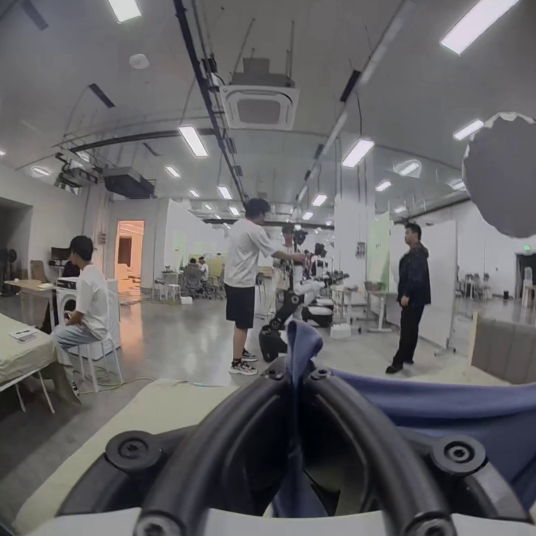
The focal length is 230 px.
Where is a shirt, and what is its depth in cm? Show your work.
Pixel: (248, 238)
Edge pixels: (224, 282), (262, 227)
Size in pixels = √((262 − 224)² + (282 − 227)²) = 67 px
True size ≈ 67.7 cm
Depth = focal length × true size ÷ size in pixels = 230 × 67.7 ÷ 67 = 232.4 cm
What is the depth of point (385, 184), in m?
8.290
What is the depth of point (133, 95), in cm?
383.5
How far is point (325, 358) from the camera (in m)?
2.678
